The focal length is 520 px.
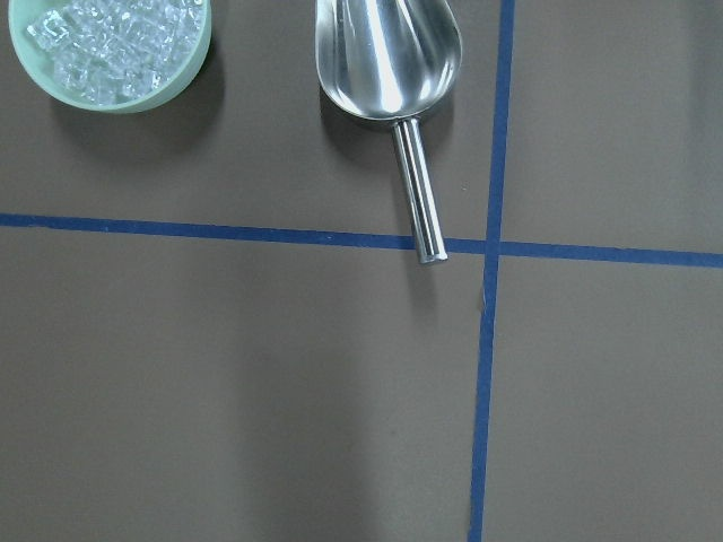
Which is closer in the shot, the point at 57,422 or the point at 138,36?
the point at 138,36

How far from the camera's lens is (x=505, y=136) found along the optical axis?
1.235ft

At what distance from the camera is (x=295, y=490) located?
0.380 metres

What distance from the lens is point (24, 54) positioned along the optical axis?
0.344 metres

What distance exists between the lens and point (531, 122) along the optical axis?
376 millimetres

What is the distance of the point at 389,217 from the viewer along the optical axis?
0.381 m

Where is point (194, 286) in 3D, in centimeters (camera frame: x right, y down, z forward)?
(-12.5, 1.3, 38.9)

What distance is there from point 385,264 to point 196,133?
0.566 feet

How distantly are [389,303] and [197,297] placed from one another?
5.61 inches

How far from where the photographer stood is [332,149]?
15.14 inches

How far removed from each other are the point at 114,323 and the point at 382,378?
0.670ft

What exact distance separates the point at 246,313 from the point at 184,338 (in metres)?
0.050

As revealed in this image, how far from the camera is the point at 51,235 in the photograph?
1.300ft

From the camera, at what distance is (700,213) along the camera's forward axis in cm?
36.7

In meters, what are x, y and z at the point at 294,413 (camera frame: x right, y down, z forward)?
(-0.050, 0.106, 0.382)

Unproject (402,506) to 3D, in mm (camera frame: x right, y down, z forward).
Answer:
(29, 171, 376)

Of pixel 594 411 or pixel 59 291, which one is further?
pixel 59 291

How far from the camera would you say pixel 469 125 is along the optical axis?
14.90 inches

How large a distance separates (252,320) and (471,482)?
0.197 metres

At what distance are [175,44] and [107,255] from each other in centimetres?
16.1
